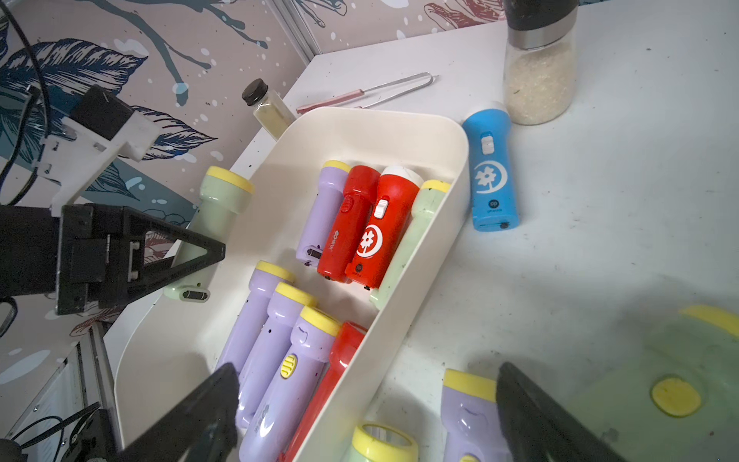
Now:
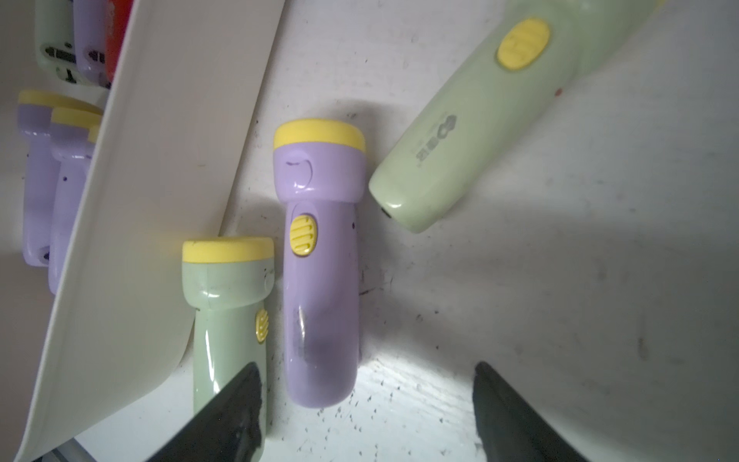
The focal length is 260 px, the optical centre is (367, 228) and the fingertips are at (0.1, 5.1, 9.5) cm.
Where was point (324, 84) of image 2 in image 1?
[470, 323]
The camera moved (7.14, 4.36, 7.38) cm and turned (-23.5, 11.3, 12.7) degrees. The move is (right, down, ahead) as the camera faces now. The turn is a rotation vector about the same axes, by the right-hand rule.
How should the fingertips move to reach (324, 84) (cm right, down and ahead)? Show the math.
Same point in image 1: (470, 323)
Lens distortion: small, but non-square pixels can throw off triangulation
Depth by eye ≈ 16.0 cm
Right of the camera ≈ -2.7 cm
Down from the camera ≈ -8.2 cm
Offset = (right, down, depth) - fingertips = (-2.7, -8.2, 16.0) - (0.1, 5.1, 9.5) = (-2.8, -13.3, 6.5) cm
Between the fingers? no
